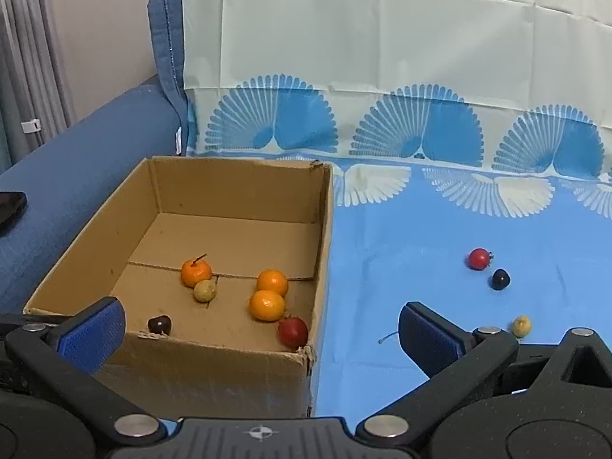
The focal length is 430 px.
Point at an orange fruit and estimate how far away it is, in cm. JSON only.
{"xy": [267, 307], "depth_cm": 47.0}
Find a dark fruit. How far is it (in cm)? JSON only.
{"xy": [500, 279], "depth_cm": 51.5}
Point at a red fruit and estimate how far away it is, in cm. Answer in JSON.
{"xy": [293, 331], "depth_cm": 43.9}
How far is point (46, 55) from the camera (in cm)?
105.3
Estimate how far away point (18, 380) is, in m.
0.077
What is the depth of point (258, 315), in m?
0.475
